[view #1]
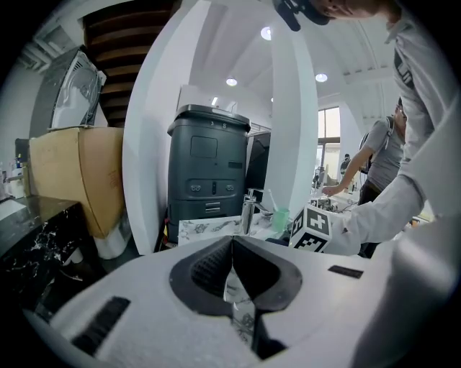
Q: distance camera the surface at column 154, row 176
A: 26.6 in
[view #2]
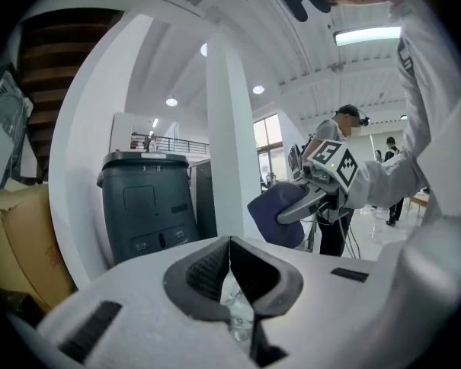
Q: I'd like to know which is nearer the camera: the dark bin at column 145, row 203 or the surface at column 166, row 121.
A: The dark bin at column 145, row 203
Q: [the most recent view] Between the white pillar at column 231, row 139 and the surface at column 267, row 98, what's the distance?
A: 179.4 in
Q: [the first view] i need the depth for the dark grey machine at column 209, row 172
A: 25.5 in
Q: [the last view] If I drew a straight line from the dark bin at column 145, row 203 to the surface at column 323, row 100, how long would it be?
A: 148.8 in
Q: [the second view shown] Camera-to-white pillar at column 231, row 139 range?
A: 23.1 in
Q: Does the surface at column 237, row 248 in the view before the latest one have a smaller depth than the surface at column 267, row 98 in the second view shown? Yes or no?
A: Yes
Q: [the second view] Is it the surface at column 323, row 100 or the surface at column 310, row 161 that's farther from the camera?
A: The surface at column 323, row 100
